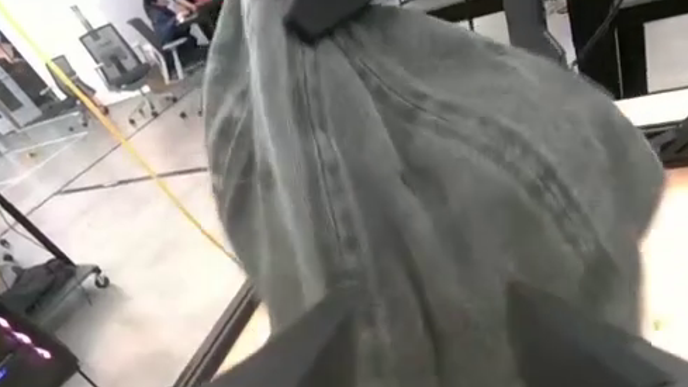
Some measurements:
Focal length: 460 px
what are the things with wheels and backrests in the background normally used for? sitting at a desk
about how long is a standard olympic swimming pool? it's 50 metres long.
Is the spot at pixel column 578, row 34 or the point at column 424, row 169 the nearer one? The point at column 424, row 169.
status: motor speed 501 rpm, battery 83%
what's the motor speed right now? 501 rpm
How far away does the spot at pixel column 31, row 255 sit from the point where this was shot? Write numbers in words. One hundred twenty-eight inches.
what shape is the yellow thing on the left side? it's a long, thin line.
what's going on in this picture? a piece of grey-green fabric with stitched seams is hanging up close to the camera near dark gripper fingers, with a bright room and office chairs behind it.
